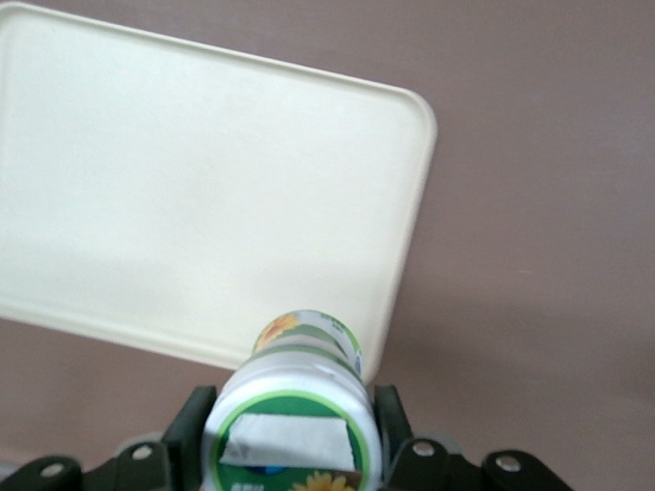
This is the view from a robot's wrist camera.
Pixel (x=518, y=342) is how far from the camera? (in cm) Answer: 41.5
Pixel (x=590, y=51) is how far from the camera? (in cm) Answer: 37.1
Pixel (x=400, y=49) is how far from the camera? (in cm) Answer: 37.6
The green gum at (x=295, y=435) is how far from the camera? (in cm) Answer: 12.9
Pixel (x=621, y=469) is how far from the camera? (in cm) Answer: 43.3
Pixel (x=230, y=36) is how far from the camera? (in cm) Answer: 37.7
